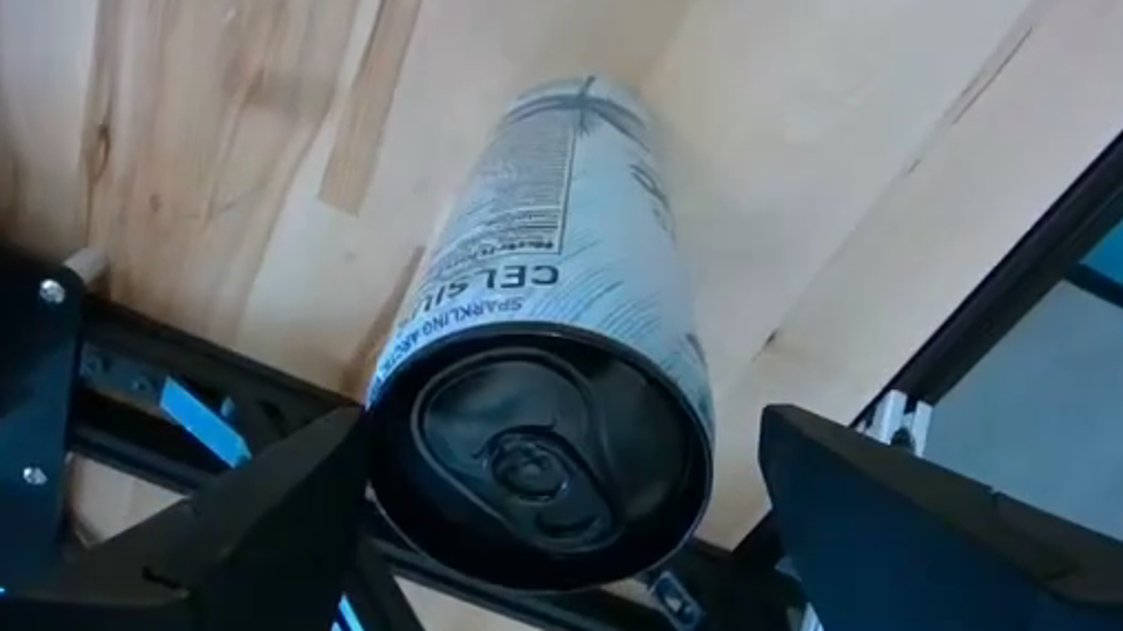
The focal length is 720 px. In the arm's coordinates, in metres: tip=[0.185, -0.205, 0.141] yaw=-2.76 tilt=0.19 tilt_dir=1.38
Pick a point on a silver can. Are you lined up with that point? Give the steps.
Silver can: at (557, 333)
Where the gripper would land: (571, 441)
Offset right in the image ≈ -0.003 m
Offset up in the image ≈ 0.020 m
Image right, in the arm's axes = (cos(yaw), sin(yaw)) = (cos(-2.76), sin(-2.76)) = (-0.928, -0.372)
Image up, in the arm's axes = (-sin(yaw), cos(yaw)) = (0.372, -0.928)
Move = offset right × image right + offset up × image up = -0.003 × (-0.928, -0.372) + 0.020 × (0.372, -0.928) = (0.010, -0.017) m
Target = tip + move = (0.185, -0.205) + (0.010, -0.017) = (0.195, -0.222) m
Distance to move = √(0.010² + (-0.017)²) = 0.01972 m
Lined up (within 0.02 m)? 0.01972 < 0.02, so yes
